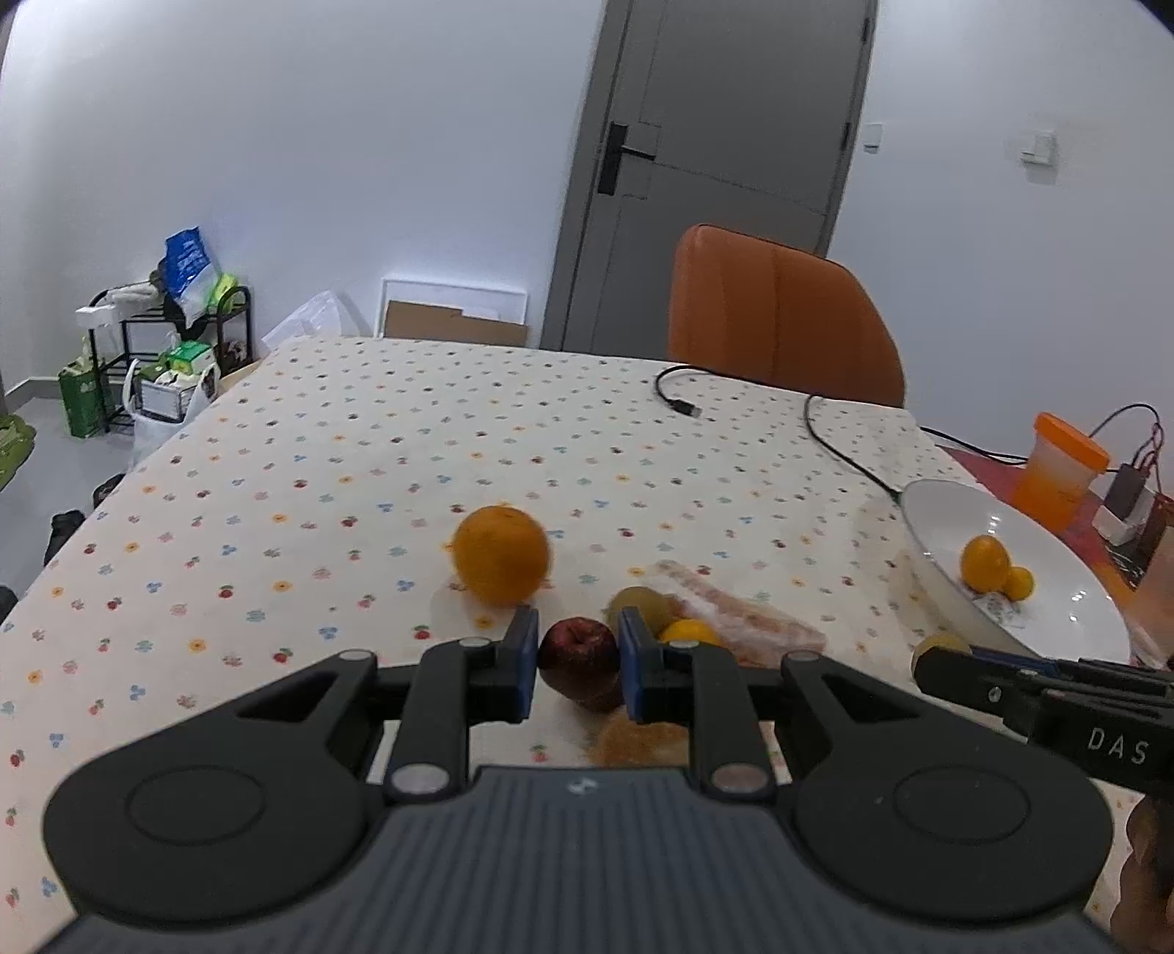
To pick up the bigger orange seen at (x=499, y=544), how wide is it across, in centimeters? 4 cm
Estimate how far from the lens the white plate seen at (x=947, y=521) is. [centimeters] 33 cm
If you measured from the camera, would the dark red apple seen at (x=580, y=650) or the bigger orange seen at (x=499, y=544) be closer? The dark red apple
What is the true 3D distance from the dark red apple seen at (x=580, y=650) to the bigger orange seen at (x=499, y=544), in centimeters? 10 cm
